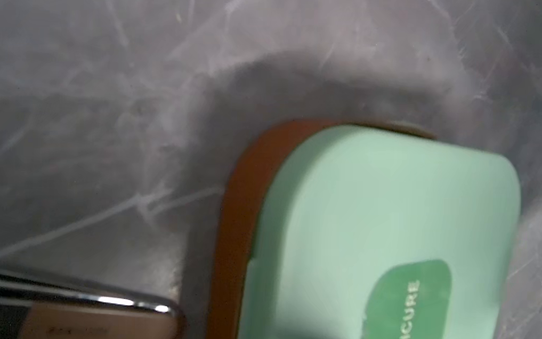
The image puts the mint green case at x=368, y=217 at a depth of 0.089 metres.
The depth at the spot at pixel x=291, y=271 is 0.079 metres.
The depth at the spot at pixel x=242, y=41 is 0.095 metres.
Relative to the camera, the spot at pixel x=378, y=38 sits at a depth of 0.122 metres.
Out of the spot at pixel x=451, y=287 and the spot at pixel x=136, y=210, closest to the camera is the spot at pixel x=136, y=210.
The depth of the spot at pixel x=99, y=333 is 0.082 metres.
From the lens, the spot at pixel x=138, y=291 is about 0.089 metres away.
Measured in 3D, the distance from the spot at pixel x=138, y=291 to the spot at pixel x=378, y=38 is 0.104 metres.
